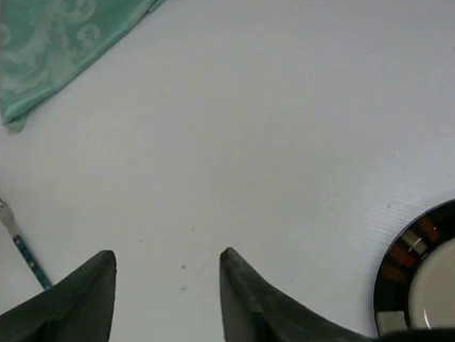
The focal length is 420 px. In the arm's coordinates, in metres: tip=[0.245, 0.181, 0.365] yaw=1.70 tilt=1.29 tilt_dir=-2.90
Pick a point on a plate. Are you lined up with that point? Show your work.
Plate: at (449, 271)
Going straight down, the gripper lands at: (298, 335)
Error right in the picture ≈ 0.150 m
Error up in the picture ≈ 0.053 m
Picture right, in the arm's axes = (cos(yaw), sin(yaw)) = (cos(1.70), sin(1.70)) = (-0.129, 0.992)
Picture up, in the arm's axes = (-sin(yaw), cos(yaw)) = (-0.992, -0.129)
Move = error right · picture right + error up · picture up = 0.150 · (-0.129, 0.992) + 0.053 · (-0.992, -0.129) = (-0.072, 0.142) m
Target = tip + move = (0.245, 0.181) + (-0.072, 0.142) = (0.173, 0.323) m
Distance to move = √((-0.072)² + 0.142²) = 0.159 m
Lined up (within 0.02 m)? 0.159 ≥ 0.02, so no
